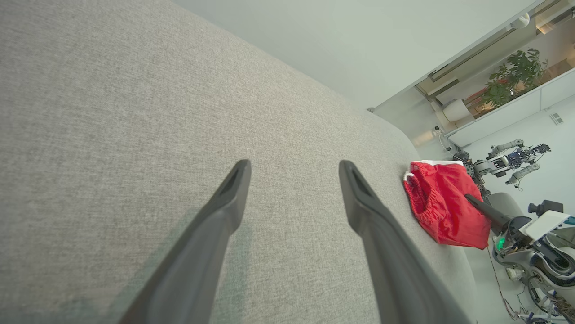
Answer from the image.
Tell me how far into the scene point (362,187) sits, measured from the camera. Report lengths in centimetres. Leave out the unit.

8.7

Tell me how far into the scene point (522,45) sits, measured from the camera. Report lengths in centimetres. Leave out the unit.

319.9

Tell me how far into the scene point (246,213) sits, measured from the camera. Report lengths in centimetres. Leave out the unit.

15.7

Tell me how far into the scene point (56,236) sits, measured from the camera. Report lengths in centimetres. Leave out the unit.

9.1

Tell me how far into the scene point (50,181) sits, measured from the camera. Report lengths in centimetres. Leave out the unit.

9.7

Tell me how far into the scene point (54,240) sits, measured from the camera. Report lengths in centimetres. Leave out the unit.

9.0

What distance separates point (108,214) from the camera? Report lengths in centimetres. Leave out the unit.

10.6

